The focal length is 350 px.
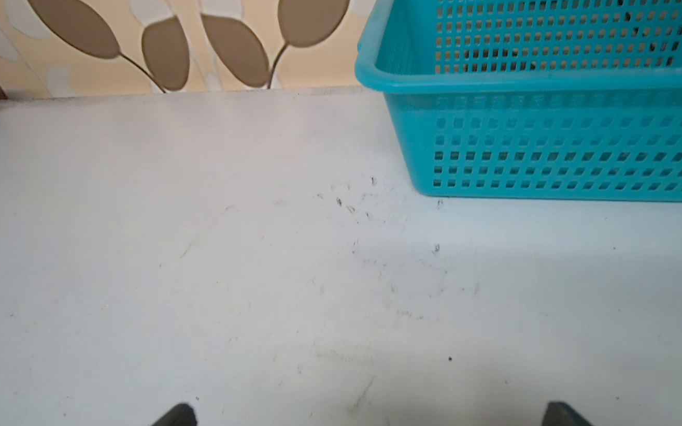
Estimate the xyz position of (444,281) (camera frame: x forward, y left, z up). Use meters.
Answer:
(0.219, -0.068, -0.042)

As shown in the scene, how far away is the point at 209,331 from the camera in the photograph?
21.9 cm

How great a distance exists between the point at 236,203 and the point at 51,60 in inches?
17.49

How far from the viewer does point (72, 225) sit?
313 millimetres

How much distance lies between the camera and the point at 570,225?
0.777 feet

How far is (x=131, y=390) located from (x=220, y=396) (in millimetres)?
52

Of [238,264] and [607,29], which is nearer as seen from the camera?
[238,264]

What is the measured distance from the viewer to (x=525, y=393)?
165 mm

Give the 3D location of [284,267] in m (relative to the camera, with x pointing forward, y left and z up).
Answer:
(0.246, 0.038, -0.037)

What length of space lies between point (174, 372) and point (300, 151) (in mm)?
214

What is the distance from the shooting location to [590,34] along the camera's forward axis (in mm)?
347

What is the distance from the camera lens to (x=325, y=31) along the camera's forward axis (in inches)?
17.82

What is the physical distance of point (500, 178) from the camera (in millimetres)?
247

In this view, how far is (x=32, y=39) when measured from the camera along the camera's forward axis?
1.723 feet

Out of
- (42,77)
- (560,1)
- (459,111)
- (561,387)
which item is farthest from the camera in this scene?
(42,77)

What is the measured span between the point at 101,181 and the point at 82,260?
10.6cm

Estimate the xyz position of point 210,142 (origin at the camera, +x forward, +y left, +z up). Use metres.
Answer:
(0.388, 0.138, 0.071)

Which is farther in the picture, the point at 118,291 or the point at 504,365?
the point at 118,291

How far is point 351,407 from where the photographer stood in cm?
17.4

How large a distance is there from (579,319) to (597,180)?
100 millimetres

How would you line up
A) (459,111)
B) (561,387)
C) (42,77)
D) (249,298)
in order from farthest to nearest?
(42,77) → (249,298) → (459,111) → (561,387)

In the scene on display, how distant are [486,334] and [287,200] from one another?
18.4cm

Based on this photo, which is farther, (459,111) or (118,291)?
(118,291)
